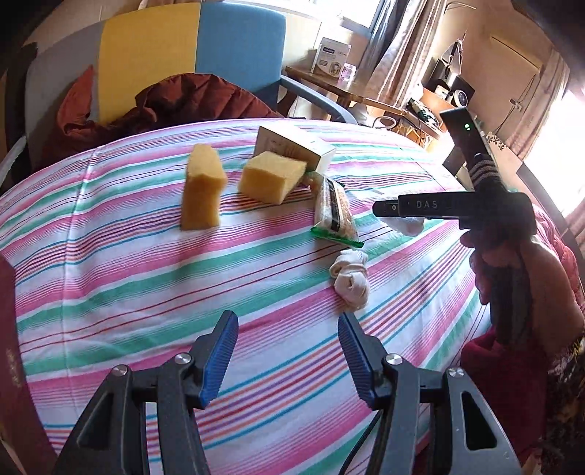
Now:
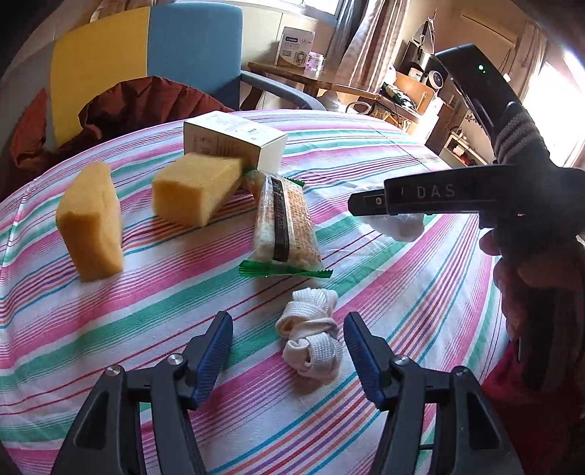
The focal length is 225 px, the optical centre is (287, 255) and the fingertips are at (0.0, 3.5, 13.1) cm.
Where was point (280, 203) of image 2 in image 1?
[333, 196]
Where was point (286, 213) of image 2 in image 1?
[337, 203]
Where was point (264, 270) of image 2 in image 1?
[324, 235]
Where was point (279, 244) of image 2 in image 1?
[334, 221]
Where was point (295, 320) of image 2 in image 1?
[344, 265]
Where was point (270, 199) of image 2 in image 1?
[328, 192]
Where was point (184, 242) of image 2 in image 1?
[264, 213]
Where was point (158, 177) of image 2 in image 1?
[248, 165]
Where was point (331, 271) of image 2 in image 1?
[363, 244]
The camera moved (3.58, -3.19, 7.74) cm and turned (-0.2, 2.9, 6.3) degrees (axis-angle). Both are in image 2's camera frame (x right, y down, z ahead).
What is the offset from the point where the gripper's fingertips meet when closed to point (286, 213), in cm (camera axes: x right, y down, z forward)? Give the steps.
In image 1: (337, 203)
Lens distortion: too large to triangulate
Depth ≈ 15.5 cm
Right of the camera = (x − centre x) × depth / focal length = (286 − 287) × 15.5 / 225 = -0.1 cm
Down from the camera = (y − centre y) × depth / focal length = (213 − 255) × 15.5 / 225 = -2.9 cm
From the fingertips = (right, down, depth) − fingertips = (-0.1, -2.9, 15.5) − (0.0, 3.5, 13.1) = (-0.1, -6.4, 2.4) cm
Between the fingers? no
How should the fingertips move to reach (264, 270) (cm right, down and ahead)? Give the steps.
In image 1: (324, 235)
Lens distortion: small
Corrected for the turn = (324, 235) rotated by (0.2, -2.9, -6.3) degrees = (310, 231)
Shift in x = 310 − 264 = 46 px
Pixels from centre = 310 − 287 = 23 px
Depth = (focal length × move right − pixels from centre × move ahead) / shift = (225 × 3.58 − 23 × 7.74) / 46 = (805.5 − 178.02) / 46 = 627.48 / 46 = 13.6 cm
Right of the camera = (x − centre x) × depth / focal length = (264 − 287) × 13.6 / 225 = -1.4 cm
Down from the camera = (y − centre y) × depth / focal length = (270 − 255) × 13.6 / 225 = 0.9 cm
From the fingertips = (right, down, depth) − fingertips = (-1.4, 0.9, 13.6) − (0.0, 3.5, 13.1) = (-1.4, -2.6, 0.5) cm
Between the fingers? no
